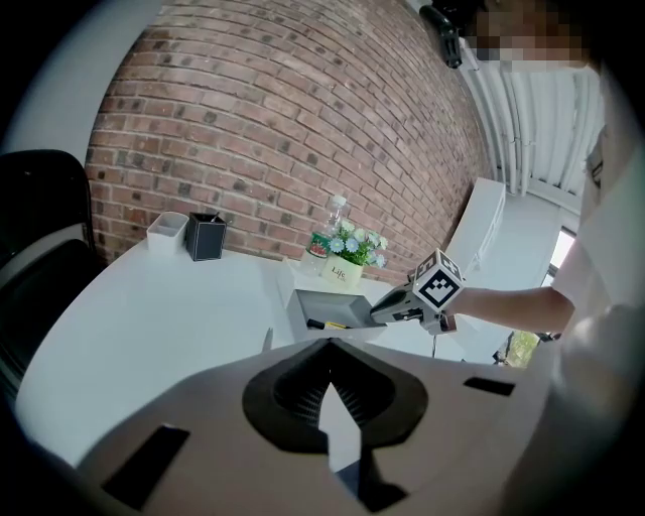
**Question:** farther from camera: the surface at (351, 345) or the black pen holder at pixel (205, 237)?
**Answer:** black pen holder at pixel (205, 237)

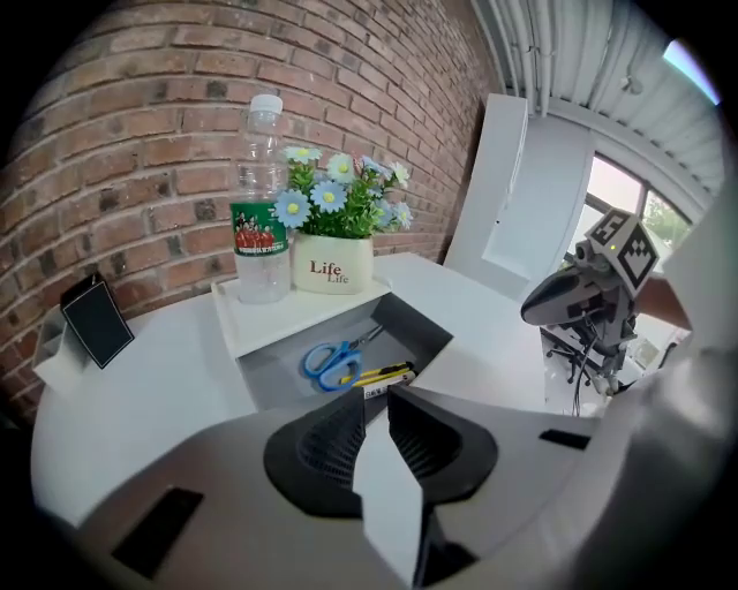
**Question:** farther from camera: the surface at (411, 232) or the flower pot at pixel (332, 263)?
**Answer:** surface at (411, 232)

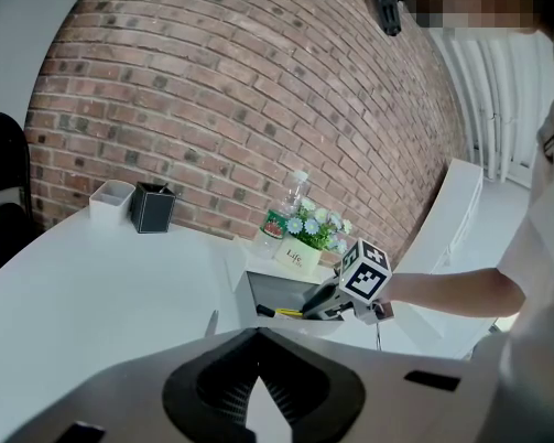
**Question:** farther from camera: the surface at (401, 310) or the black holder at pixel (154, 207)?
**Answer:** surface at (401, 310)

